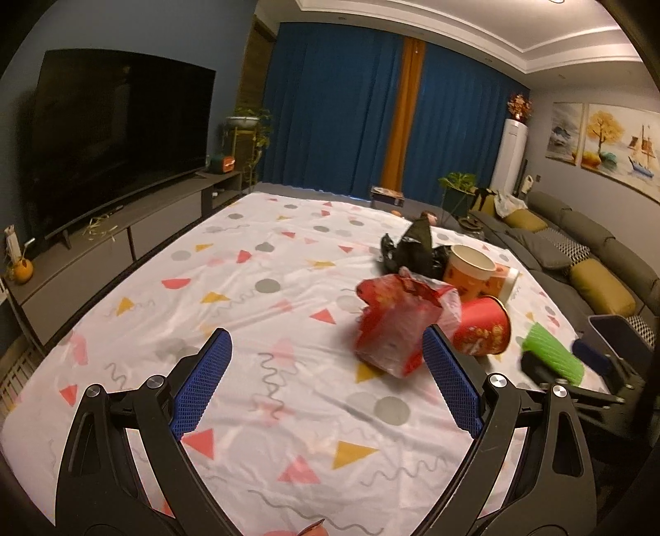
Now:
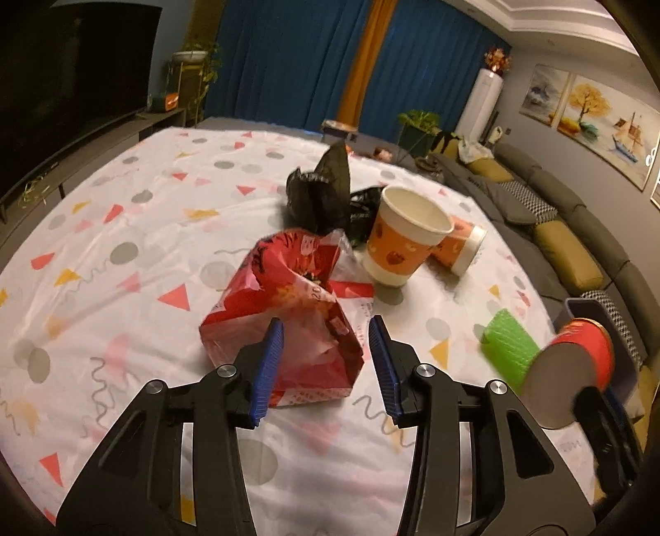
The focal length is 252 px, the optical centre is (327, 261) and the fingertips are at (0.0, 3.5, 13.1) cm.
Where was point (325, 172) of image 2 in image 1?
[414, 237]
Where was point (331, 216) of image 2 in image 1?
[420, 266]
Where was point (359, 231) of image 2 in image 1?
[435, 276]
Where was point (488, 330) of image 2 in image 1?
[525, 337]
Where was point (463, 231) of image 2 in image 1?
[502, 272]
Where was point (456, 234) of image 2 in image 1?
[497, 274]
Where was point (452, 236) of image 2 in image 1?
[495, 276]
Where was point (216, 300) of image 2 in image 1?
[352, 318]
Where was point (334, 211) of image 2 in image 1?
[422, 262]
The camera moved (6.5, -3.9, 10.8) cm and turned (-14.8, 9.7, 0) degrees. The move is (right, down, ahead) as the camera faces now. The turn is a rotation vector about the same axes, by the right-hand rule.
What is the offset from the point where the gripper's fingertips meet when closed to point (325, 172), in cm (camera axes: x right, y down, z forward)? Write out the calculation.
Same point in image 1: (414, 237)
Lens distortion: too large to triangulate
Depth by eye ≈ 21.5 cm
Right of the camera ≈ -0.2 cm
Down from the camera ≈ -7.9 cm
Offset = (right, down, depth) - fingertips = (-0.2, -7.9, 21.5) - (0.0, 3.5, 13.1) = (-0.2, -11.4, 8.4) cm
Between the fingers? no
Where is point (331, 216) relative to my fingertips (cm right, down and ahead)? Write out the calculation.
Same point in image 1: (420, 266)
Lens distortion: too large to triangulate
Depth by eye ≈ 21.7 cm
Right of the camera = (x - centre x) × depth / focal length = (331 - 327) × 21.7 / 252 = 0.3 cm
Down from the camera = (y - centre y) × depth / focal length = (216 - 261) × 21.7 / 252 = -3.9 cm
Offset = (right, down, depth) - fingertips = (0.3, -3.9, 21.7) - (0.0, 3.5, 13.1) = (0.3, -7.4, 8.6) cm
Between the fingers? no
